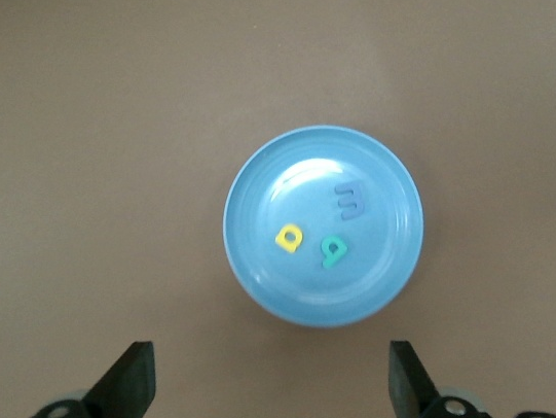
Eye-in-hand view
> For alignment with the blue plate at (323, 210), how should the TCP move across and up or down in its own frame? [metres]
You'd move 0.036 metres right and 0.029 metres up.
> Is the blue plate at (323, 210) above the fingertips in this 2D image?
Yes.
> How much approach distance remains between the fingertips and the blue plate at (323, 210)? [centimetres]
I'd say 25.0 centimetres.
